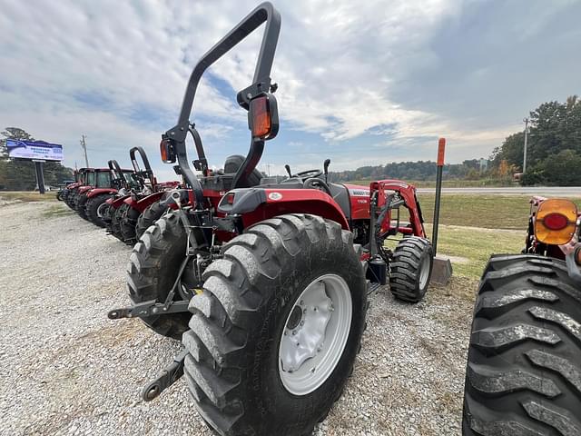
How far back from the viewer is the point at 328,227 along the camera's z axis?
160 cm

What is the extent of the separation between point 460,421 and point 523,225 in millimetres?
10196

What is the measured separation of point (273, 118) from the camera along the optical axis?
1483mm

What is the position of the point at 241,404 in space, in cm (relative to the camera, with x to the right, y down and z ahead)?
(-21, 82, 120)

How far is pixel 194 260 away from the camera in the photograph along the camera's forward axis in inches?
87.7

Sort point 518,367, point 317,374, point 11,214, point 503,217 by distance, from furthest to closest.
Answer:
1. point 11,214
2. point 503,217
3. point 317,374
4. point 518,367

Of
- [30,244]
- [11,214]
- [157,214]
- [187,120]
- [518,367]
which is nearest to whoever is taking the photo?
[518,367]

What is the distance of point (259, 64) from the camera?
5.45 ft

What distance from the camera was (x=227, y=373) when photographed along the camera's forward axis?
117cm

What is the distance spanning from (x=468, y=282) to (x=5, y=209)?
1074 inches

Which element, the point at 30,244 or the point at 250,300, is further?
the point at 30,244

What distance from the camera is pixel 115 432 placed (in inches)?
67.3

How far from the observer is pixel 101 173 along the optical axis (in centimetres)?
1229

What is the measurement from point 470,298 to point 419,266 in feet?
2.94

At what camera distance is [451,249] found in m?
5.86

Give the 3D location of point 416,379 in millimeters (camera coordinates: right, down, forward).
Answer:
(929, 1190, 2018)

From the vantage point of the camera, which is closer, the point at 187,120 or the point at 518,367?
the point at 518,367

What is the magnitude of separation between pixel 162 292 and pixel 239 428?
1.36 metres

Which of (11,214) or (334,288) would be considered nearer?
(334,288)

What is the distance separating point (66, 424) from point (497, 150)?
7154 cm

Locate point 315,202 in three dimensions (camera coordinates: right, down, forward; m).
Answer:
(0.19, -0.12, 2.06)

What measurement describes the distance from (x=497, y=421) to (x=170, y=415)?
1.84 m

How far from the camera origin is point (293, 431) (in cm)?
142
